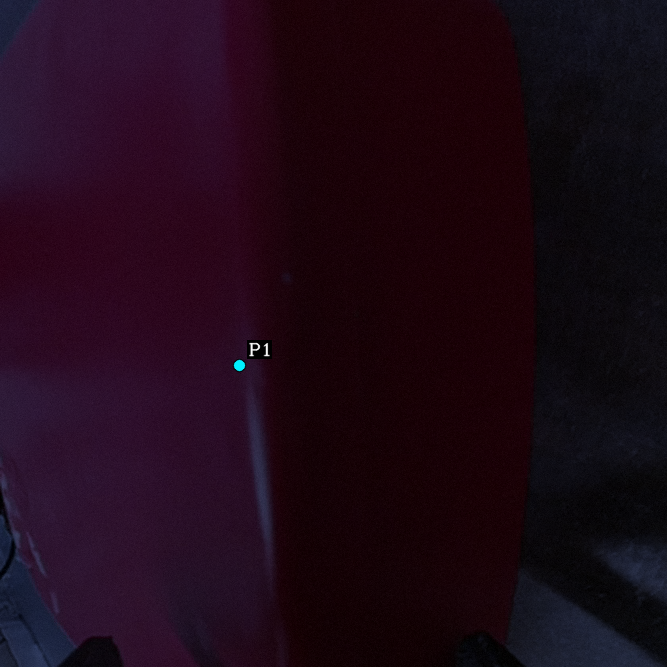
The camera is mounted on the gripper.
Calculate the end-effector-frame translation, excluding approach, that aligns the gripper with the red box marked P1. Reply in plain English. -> Shift it 6 millimetres left and 64 millimetres up.
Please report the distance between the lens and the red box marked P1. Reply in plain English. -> It's about 60 millimetres away.
